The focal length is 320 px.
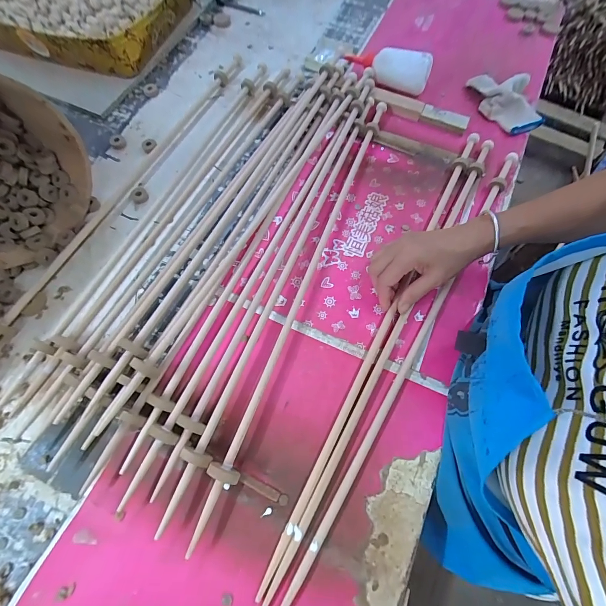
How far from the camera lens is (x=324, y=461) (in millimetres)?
376

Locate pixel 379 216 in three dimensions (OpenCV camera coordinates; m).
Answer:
(0.122, -0.137, 0.505)

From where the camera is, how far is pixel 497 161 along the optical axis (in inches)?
20.70

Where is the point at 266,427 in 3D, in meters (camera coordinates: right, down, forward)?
(-0.043, 0.150, 0.391)

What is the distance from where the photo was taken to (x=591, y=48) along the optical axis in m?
1.181

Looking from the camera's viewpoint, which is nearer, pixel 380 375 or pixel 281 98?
pixel 380 375

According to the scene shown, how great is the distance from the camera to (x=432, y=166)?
1.758ft

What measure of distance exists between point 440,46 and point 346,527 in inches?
34.38

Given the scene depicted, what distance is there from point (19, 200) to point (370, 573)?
25.95 inches

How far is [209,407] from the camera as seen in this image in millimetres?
398

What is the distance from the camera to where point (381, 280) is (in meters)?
0.416

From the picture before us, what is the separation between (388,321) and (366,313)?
0.033m

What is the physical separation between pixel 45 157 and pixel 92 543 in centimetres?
50.3

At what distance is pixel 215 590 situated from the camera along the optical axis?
1.094 feet

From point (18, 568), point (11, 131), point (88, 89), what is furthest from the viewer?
point (88, 89)

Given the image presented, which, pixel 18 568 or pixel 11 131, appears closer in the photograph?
pixel 18 568

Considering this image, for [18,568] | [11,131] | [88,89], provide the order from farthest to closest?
[88,89] → [11,131] → [18,568]

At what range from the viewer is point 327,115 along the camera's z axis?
537mm

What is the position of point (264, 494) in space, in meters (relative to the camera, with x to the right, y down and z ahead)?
(-0.042, 0.214, 0.363)

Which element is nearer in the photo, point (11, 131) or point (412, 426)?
point (412, 426)

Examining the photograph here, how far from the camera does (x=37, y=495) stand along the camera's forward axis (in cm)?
36.8

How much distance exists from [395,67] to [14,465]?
0.818 metres

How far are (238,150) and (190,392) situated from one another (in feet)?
1.328
